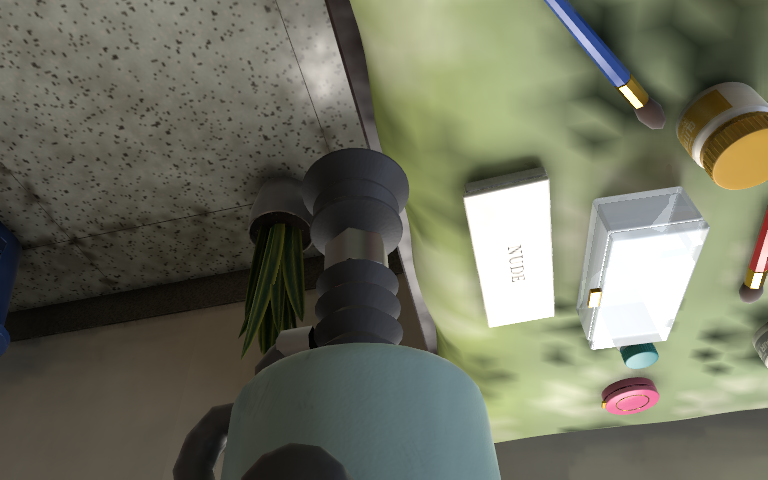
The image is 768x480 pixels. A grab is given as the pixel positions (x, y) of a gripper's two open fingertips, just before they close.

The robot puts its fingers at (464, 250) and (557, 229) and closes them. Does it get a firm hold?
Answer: Yes

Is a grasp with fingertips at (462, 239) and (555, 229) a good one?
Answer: Yes

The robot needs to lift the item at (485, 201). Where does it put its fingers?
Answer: [[466, 261], [557, 243]]

